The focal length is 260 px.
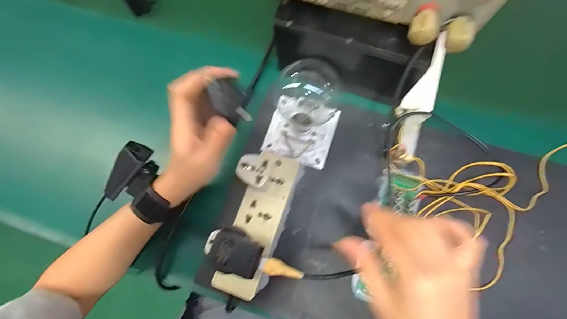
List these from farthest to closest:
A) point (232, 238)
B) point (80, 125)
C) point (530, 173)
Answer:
point (80, 125) → point (530, 173) → point (232, 238)

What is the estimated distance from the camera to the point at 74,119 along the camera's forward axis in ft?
3.357

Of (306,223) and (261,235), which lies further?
(306,223)

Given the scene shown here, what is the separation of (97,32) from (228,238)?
731 millimetres

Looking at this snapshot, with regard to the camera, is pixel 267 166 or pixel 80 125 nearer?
pixel 267 166

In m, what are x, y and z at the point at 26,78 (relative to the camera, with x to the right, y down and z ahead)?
(-0.834, -0.262, 0.846)

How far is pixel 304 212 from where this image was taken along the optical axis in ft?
1.129

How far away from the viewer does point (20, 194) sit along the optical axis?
1.192m

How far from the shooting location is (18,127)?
1014 mm

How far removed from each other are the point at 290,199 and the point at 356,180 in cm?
9.1

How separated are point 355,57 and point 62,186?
149.3cm

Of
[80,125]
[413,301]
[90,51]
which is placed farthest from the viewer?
[80,125]

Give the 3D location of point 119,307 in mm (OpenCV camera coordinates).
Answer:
(-329, 296, 521)

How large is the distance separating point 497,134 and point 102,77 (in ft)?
3.368

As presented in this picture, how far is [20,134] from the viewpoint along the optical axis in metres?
1.036

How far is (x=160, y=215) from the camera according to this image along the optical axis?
0.288 m

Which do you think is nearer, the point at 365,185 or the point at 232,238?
the point at 232,238

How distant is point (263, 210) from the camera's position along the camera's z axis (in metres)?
0.317

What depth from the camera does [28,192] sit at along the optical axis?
3.938 feet

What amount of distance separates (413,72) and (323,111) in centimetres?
11.9

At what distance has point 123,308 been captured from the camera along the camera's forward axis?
0.524m

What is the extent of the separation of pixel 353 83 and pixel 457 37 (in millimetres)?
170

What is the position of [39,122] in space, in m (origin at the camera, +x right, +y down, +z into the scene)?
(-0.955, -0.145, 1.020)
